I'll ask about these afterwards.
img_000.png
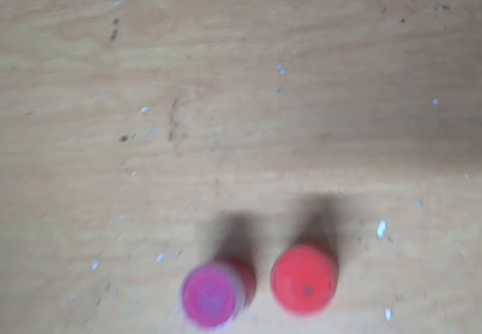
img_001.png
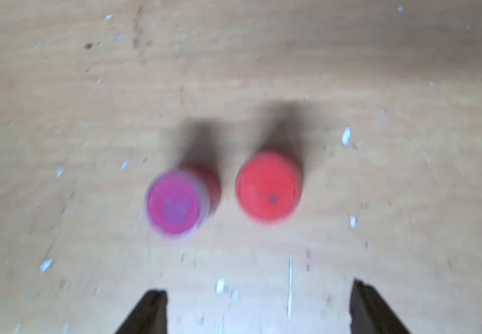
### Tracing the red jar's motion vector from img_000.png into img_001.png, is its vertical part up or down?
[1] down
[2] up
2

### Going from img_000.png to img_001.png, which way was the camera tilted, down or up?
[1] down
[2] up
1

